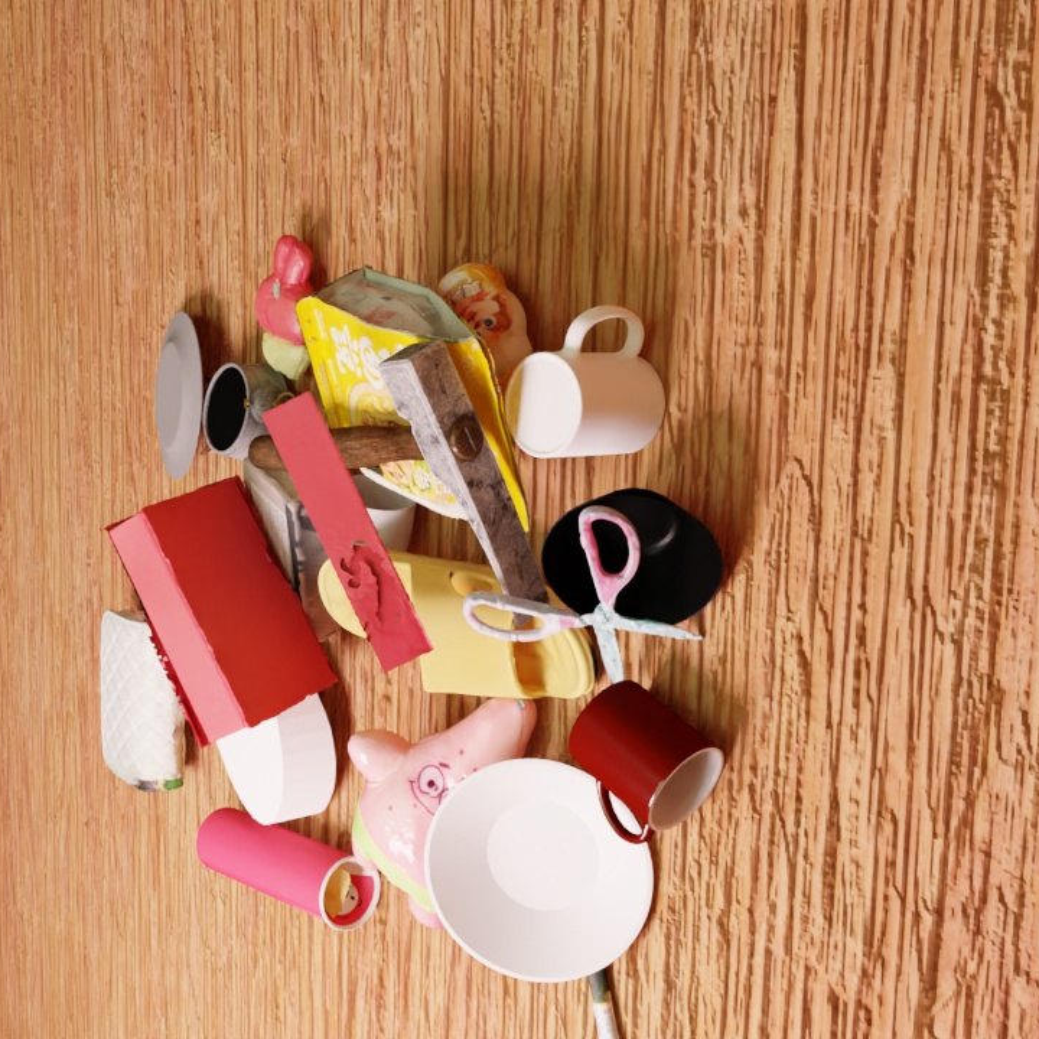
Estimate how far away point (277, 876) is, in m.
1.276
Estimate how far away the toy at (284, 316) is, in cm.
125.7
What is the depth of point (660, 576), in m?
0.909
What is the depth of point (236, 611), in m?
1.200
